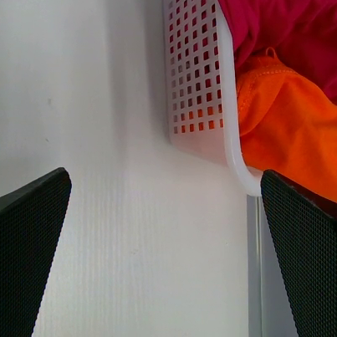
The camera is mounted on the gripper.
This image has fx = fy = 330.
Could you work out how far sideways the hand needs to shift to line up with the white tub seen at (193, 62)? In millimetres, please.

The left/right gap between the gripper fingers and the white tub seen at (193, 62) measures 21 millimetres right.

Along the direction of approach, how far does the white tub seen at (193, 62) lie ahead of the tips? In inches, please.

Moving straight along its axis, the tool tip reaches the level of the white tub seen at (193, 62) after 5.1 inches.

